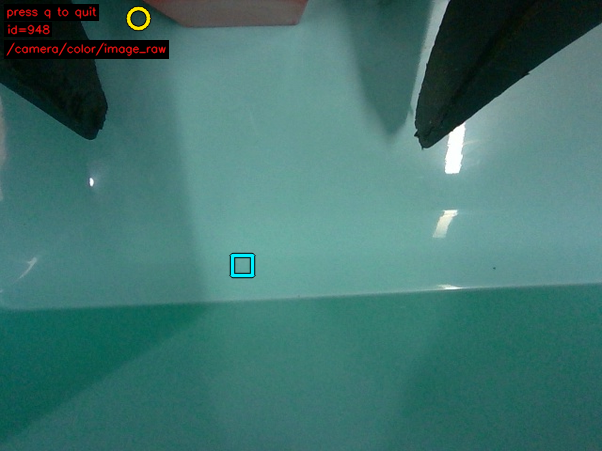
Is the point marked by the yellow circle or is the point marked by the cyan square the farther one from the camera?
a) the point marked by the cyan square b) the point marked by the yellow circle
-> a) the point marked by the cyan square
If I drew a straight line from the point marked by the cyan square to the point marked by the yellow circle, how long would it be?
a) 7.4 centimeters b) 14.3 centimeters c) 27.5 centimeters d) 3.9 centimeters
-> a) 7.4 centimeters
